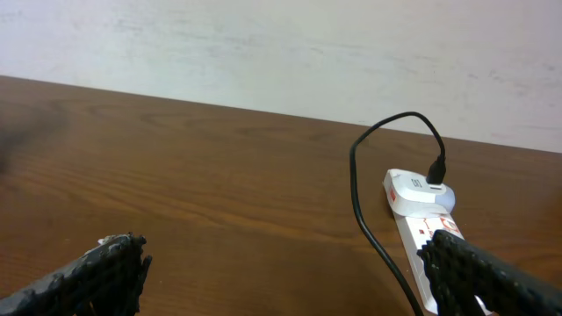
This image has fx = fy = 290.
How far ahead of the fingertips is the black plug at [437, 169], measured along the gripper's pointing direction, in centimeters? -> 22.6cm
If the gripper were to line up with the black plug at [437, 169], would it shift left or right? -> right
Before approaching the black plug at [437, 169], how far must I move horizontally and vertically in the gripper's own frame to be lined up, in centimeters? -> right: 18.5cm / down: 8.1cm
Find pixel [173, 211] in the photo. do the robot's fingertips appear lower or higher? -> lower
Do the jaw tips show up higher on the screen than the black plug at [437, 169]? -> no
